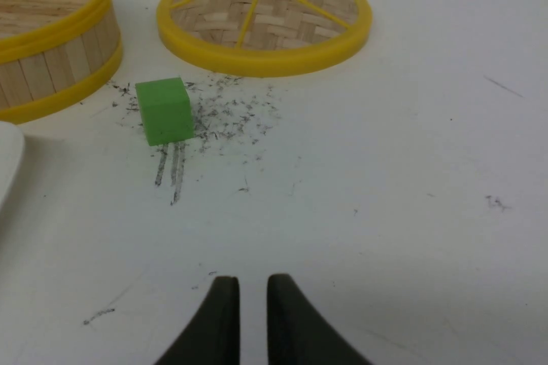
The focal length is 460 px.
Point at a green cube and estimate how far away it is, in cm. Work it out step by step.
Pixel: (163, 99)
Edge pixels: (160, 80), (170, 142)
Apparent span = sqrt((170 - 160)**2 + (142 - 80)**2) = 63 px
Actual span ~ 4.5 cm
Depth = focal length * actual span / apparent span = 460 * 4.5 / 63 = 32.9 cm
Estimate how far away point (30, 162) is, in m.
0.327
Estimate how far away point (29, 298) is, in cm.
24.6
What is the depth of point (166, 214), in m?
0.288
